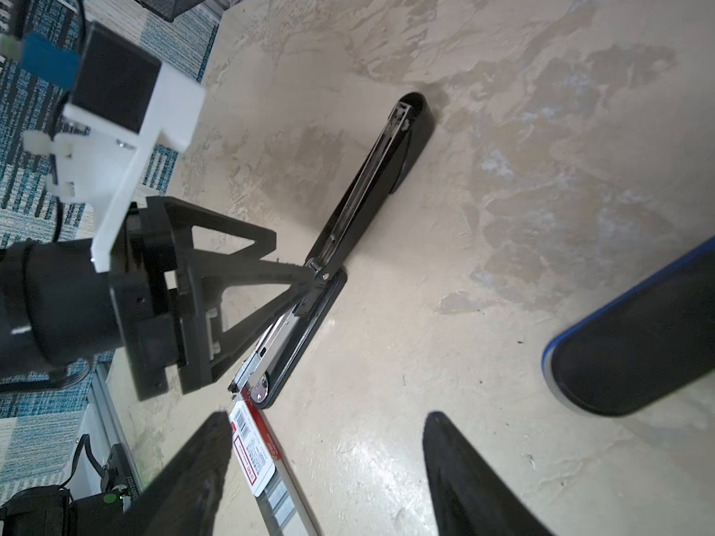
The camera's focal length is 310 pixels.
Prompt: Checking: how far is the white-and-red barcoded card at pixel (254, 452) from my camera right now, in inches?
Response: 11.1 inches

Prompt: Could you work out how far sideways the hand needs to shift to line up with the white-and-red barcoded card at pixel (254, 452), in inches?
Response: left: 2.5 inches

